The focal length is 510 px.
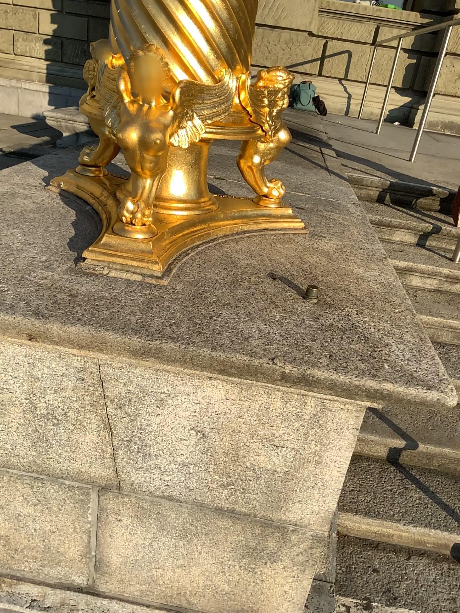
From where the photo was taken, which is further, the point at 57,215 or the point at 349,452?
the point at 57,215

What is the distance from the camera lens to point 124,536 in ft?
4.56

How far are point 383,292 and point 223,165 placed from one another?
4.33 feet

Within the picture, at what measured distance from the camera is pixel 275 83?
1.49 meters

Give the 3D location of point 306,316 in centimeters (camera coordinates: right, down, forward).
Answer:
(18, 4, 115)

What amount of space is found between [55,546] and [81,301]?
2.64 feet

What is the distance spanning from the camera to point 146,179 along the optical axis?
4.10 ft

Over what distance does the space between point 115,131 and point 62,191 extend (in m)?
0.56

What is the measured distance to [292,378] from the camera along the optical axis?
0.99m

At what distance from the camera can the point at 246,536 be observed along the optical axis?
4.39 feet

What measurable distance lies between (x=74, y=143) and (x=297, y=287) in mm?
1560

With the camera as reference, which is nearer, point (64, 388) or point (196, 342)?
point (196, 342)

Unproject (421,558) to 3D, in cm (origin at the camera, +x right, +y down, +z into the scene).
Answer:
(69, 93, 183)

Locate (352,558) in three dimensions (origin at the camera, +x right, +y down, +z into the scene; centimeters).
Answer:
(43, 91, 180)

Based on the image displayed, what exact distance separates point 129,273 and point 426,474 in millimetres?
1530

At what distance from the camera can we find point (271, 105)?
1.51 metres

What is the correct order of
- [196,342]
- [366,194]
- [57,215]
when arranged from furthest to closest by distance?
[366,194] → [57,215] → [196,342]

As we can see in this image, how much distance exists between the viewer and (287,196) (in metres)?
2.15

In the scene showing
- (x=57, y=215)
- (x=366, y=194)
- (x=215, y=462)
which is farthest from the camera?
(x=366, y=194)

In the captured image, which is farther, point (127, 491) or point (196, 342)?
point (127, 491)

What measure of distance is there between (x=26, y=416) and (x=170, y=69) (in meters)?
0.91

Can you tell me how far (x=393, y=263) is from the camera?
268 centimetres

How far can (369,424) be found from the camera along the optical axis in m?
2.06
